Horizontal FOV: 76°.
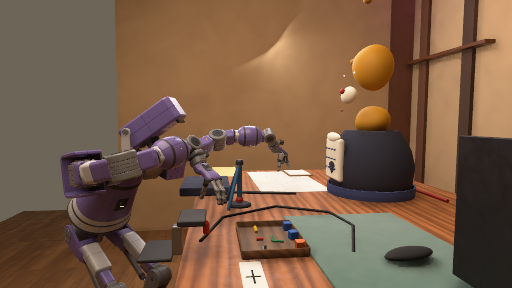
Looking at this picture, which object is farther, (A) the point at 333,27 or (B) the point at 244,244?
(A) the point at 333,27

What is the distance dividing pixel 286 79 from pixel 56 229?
2.856m

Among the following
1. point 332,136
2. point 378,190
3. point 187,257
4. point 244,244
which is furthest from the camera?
point 332,136

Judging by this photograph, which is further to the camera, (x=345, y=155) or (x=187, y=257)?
(x=345, y=155)

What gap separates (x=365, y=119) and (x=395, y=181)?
0.345m

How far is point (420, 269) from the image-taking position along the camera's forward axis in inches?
33.66

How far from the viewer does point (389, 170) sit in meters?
1.555

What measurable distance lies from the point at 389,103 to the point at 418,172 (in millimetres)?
798

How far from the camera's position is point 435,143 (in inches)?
128.05

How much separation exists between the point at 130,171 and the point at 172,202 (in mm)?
2470

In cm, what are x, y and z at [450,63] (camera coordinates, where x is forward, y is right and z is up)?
(304.2, 179.9, 74.4)

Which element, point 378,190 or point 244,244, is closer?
point 244,244

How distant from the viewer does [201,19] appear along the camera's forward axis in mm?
3302

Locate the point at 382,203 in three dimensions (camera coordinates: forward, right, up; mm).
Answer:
(1566, 602, -283)

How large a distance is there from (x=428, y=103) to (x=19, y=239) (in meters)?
4.223

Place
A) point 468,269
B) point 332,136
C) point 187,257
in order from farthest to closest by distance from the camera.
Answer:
point 332,136
point 187,257
point 468,269

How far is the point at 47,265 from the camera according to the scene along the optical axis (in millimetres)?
2572

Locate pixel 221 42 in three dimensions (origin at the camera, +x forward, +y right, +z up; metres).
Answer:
(3.343, -0.351, 1.032)

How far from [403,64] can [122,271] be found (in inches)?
133.35

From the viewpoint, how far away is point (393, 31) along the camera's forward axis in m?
3.558

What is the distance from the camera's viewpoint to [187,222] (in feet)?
3.014

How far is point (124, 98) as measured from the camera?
3.262 meters

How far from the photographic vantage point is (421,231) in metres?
1.149
